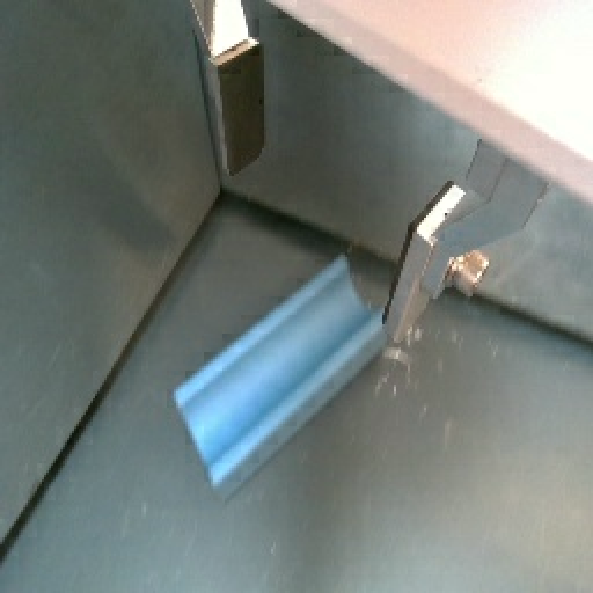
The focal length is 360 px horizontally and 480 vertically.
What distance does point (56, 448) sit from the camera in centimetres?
16.2

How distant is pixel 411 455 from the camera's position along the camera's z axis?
170 mm

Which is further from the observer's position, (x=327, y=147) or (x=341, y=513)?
(x=327, y=147)

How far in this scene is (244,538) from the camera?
0.154 meters

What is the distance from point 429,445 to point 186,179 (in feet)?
0.575

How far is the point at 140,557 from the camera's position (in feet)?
0.494

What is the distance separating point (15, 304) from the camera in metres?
0.156

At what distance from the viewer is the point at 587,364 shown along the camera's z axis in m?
0.191

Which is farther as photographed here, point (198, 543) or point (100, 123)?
point (100, 123)

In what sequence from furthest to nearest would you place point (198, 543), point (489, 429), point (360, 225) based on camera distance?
1. point (360, 225)
2. point (489, 429)
3. point (198, 543)

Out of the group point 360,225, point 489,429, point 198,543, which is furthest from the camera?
point 360,225

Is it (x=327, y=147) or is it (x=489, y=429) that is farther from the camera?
(x=327, y=147)

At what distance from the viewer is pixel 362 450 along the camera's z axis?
0.171 metres

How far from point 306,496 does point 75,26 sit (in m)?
0.208

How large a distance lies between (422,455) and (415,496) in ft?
0.051

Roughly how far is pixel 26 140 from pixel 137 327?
0.084 meters

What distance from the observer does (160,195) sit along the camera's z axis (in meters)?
0.208

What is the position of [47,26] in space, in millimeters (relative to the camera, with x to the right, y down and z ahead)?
(-117, -99, 174)

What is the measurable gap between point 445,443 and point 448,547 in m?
0.035

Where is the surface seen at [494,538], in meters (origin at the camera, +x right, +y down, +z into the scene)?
(0.088, 0.077, 0.154)

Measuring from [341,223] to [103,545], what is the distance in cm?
17.0

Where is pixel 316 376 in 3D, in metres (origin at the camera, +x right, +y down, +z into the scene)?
(0.012, 0.026, 0.164)

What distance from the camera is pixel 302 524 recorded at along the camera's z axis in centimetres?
15.7
